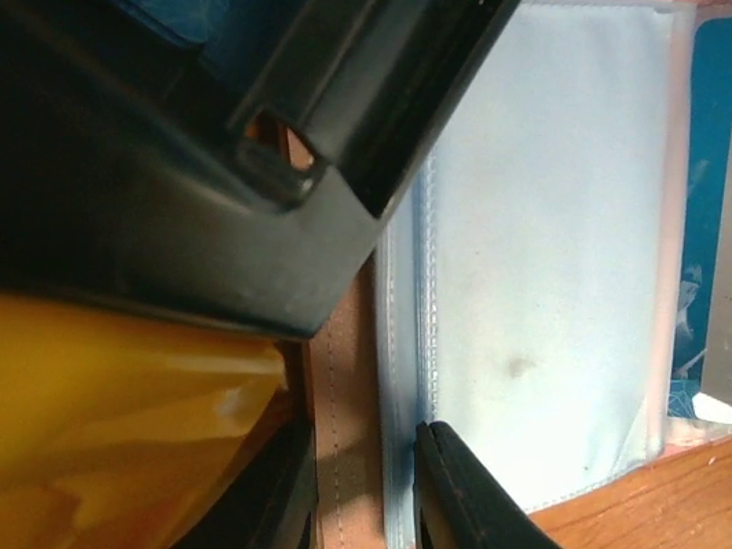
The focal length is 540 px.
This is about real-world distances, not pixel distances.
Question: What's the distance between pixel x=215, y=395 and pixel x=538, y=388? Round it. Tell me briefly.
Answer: approx 0.06 m

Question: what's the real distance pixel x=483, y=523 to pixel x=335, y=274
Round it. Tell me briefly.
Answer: Roughly 0.04 m in a straight line.

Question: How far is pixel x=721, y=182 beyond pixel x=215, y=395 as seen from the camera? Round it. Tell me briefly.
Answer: By about 0.02 m.

